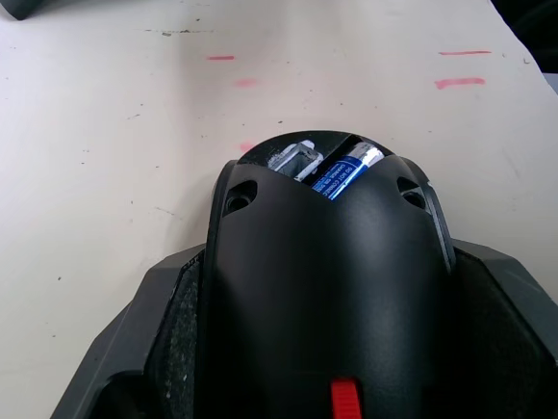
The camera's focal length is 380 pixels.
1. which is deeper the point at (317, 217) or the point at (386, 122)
point at (386, 122)
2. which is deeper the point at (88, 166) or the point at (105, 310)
point at (88, 166)
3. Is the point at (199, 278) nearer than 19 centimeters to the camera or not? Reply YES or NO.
YES
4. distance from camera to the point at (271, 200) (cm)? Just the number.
9.3
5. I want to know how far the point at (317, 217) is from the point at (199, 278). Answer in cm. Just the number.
3.0
